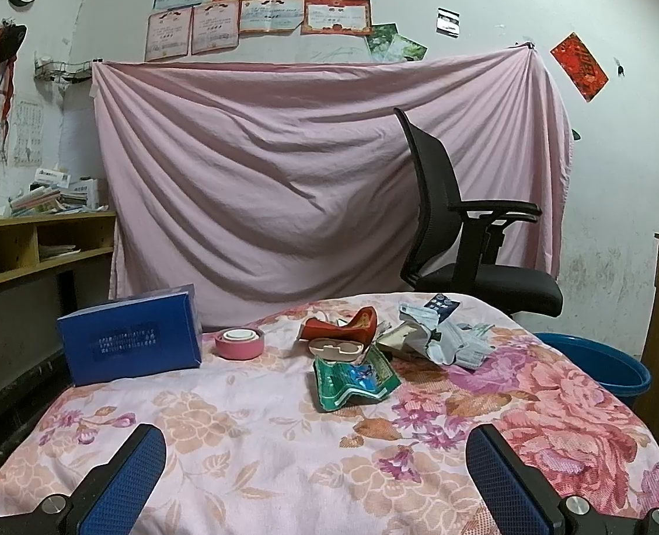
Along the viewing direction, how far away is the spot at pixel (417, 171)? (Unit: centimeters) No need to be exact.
96 cm.

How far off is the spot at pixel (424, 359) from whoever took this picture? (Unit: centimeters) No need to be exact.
35 cm.

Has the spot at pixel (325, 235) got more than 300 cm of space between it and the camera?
No.

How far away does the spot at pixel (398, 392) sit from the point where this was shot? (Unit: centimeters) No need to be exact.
30 cm.

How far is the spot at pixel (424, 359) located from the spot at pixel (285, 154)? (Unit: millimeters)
1059 mm.

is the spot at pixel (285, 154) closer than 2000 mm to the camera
Yes.

